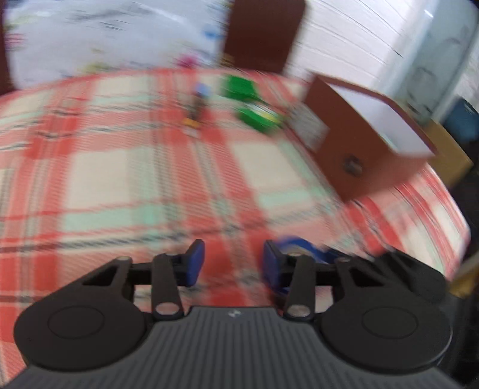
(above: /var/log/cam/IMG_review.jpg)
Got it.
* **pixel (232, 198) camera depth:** 224 millimetres
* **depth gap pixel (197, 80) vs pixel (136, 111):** 97 millimetres
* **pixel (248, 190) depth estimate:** 238 millimetres
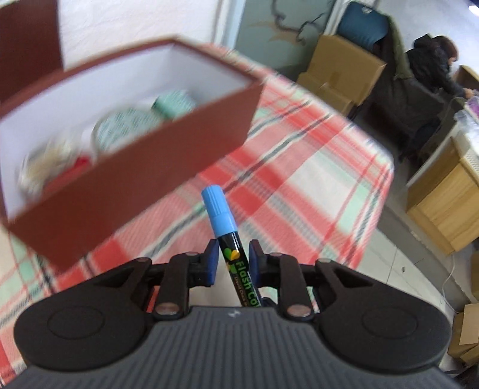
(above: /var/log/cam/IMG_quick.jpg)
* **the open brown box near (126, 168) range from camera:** 146 millimetres
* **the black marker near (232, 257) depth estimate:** 133 millimetres
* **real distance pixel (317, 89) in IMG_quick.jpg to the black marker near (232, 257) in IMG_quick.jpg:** 1188 millimetres
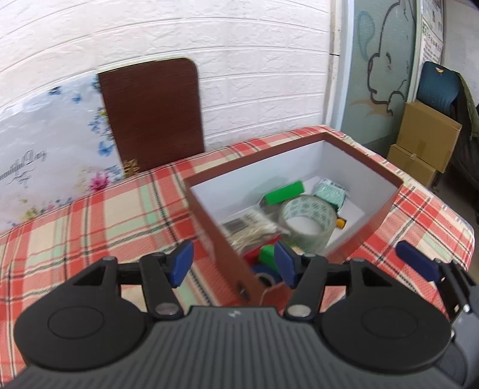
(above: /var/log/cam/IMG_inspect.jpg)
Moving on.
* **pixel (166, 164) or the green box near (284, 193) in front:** the green box near (284, 193)
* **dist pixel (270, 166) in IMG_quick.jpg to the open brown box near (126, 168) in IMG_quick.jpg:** 182 millimetres
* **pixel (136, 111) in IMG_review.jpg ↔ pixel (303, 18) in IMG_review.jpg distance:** 450 millimetres
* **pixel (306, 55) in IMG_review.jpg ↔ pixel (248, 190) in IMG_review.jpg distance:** 504 millimetres
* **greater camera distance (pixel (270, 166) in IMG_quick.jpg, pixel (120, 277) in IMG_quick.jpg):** pixel (270, 166) in IMG_quick.jpg
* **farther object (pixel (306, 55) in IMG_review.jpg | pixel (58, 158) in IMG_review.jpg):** pixel (306, 55) in IMG_review.jpg
